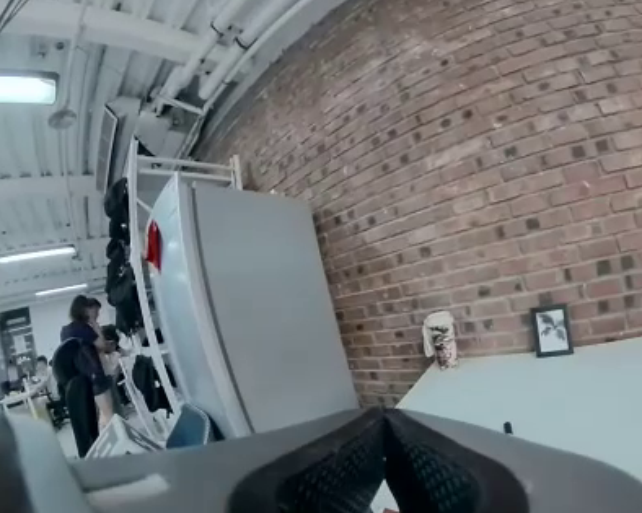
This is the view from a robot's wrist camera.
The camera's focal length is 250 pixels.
Question: Depth estimate for point (339, 284), please. Measure in m. Reply in plain English.
Answer: The depth is 1.069 m.

Question: Is point (427, 246) at less than 0.57 m from the camera?
Answer: no

Question: Point (465, 197) vs point (207, 113): is the first one nearer the camera?
Answer: yes

